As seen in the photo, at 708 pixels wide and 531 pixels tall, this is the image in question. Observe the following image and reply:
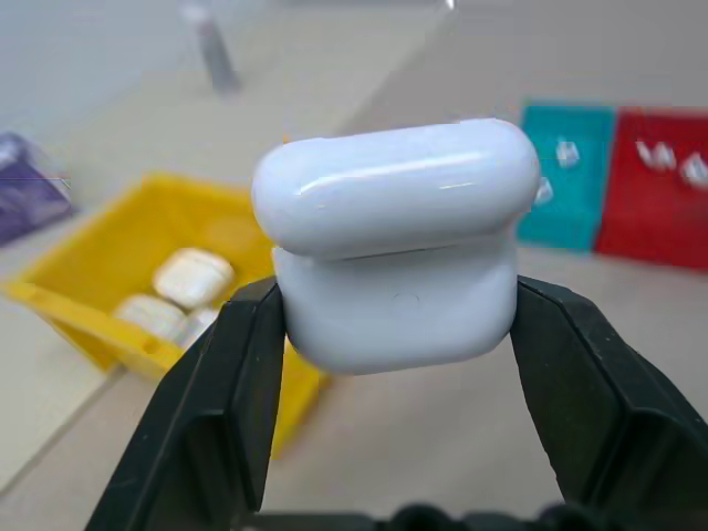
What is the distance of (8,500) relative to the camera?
0.215 m

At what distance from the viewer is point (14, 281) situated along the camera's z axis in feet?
0.749

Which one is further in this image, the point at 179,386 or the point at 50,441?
the point at 50,441

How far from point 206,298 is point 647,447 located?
25.7 centimetres

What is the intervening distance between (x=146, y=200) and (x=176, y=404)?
10.22 inches

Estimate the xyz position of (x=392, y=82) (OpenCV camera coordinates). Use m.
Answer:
(0.043, -0.208, 0.487)

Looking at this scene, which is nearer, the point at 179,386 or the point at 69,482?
the point at 179,386

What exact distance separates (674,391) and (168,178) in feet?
0.938

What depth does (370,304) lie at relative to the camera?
3.50 inches

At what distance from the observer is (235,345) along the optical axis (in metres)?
0.070

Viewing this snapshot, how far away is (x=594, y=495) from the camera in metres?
0.067

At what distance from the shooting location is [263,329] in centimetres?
8.0

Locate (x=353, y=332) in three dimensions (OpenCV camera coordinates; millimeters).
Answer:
(0, 13, 90)

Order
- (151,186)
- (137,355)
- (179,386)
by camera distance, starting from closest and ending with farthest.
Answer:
(179,386) < (137,355) < (151,186)

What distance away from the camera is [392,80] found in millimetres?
491

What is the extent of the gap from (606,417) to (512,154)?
4.4 cm

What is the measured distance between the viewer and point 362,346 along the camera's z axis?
9.1cm

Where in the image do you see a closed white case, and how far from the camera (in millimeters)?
(393, 243), 78 millimeters
